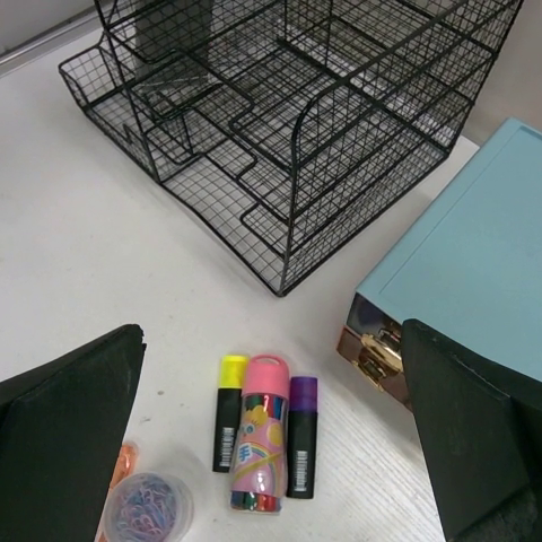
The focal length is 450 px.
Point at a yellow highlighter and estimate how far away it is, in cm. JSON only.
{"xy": [229, 412], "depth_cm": 41.1}
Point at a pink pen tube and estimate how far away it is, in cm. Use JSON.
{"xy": [259, 434], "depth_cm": 37.6}
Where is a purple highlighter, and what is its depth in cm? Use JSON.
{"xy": [302, 434], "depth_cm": 39.8}
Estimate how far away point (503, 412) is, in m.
0.079
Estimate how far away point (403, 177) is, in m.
0.547
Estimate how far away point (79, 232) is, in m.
0.517
